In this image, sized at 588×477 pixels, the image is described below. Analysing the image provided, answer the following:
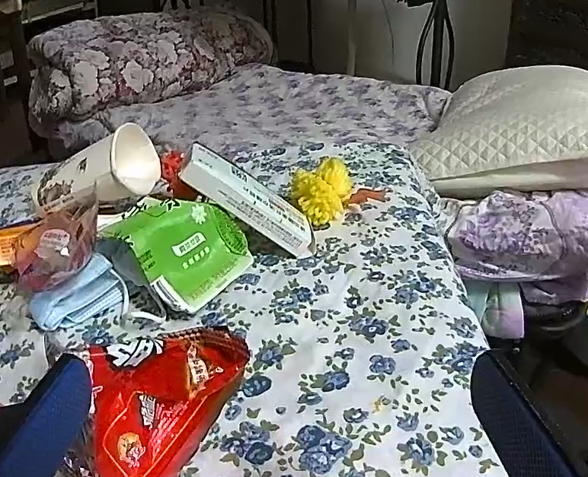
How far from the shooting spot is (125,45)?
1.296m

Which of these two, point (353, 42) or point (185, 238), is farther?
point (353, 42)

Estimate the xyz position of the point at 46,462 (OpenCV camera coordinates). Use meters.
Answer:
(-0.052, 0.047, 0.081)

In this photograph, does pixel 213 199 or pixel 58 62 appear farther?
pixel 58 62

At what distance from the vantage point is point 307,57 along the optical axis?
1.890 m

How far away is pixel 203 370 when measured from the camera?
20.0 cm

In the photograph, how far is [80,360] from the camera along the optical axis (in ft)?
0.340

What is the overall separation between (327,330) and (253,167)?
0.239 meters

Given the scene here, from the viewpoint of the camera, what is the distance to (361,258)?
1.075 feet

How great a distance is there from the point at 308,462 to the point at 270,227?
165 mm

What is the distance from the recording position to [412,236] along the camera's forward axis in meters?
0.351

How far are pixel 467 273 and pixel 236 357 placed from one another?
44.0 centimetres

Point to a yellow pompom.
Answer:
[321, 187]

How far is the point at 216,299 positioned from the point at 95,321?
0.266 ft

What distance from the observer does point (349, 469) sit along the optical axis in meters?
0.194

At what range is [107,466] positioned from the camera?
17.1 centimetres

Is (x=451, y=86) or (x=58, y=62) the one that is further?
(x=451, y=86)

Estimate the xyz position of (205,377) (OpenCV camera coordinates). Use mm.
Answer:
(-39, 62, 201)
